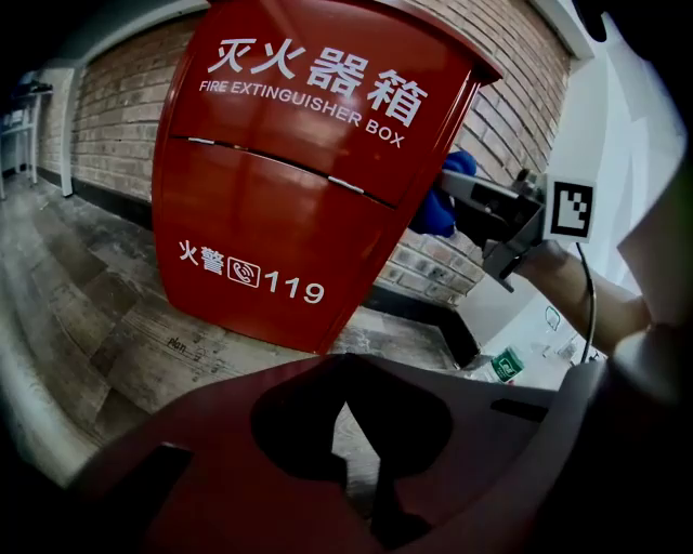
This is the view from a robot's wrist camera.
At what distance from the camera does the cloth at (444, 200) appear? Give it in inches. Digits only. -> 7.0
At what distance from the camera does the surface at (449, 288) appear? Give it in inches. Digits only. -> 20.7
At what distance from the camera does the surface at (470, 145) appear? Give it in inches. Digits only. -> 11.1
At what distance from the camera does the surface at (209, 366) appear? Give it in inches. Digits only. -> 8.5
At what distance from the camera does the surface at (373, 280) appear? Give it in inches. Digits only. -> 8.6
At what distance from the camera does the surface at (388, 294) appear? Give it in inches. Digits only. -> 19.9
